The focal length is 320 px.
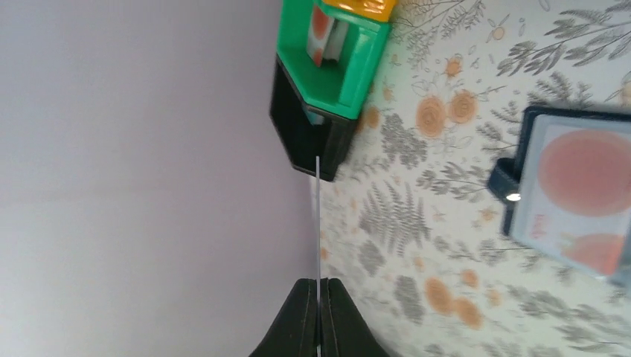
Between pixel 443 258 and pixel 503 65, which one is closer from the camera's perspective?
pixel 503 65

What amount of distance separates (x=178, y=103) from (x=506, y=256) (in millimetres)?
564

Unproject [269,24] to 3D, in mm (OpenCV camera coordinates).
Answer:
(-95, -316, 641)

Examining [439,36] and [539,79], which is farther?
[439,36]

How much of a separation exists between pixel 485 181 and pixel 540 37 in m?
0.115

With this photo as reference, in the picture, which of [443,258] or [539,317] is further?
[443,258]

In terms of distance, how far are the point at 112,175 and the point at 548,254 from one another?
620mm

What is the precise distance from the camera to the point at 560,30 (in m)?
0.206

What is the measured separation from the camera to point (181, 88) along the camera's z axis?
587mm

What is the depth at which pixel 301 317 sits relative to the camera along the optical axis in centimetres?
6.8

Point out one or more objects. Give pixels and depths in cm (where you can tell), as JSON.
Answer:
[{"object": "card", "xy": [318, 223]}, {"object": "green bin", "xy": [335, 74], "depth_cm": 45.7}, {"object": "black bin", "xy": [305, 141], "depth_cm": 53.1}]

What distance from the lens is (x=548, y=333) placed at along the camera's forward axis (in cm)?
24.3

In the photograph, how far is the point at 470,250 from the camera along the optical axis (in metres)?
0.301

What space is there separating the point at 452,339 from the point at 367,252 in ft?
0.556

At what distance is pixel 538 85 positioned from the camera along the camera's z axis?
0.735 ft

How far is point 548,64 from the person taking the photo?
0.216 metres

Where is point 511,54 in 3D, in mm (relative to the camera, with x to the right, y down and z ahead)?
(147, -96, 238)

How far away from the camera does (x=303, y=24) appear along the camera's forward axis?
465 millimetres
